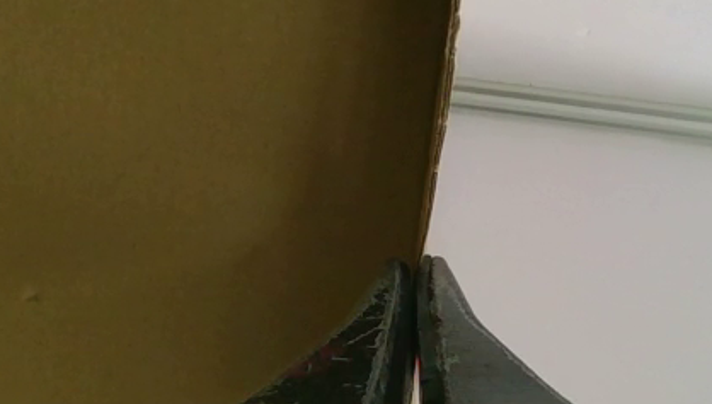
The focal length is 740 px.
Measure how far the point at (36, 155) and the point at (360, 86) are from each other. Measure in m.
approx. 0.07 m
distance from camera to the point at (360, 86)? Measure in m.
approx. 0.16 m
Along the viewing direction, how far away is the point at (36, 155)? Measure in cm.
approx. 16 cm
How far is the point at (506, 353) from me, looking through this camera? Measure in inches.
approx. 4 in
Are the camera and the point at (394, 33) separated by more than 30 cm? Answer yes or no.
no
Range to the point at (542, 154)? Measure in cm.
approx. 81 cm
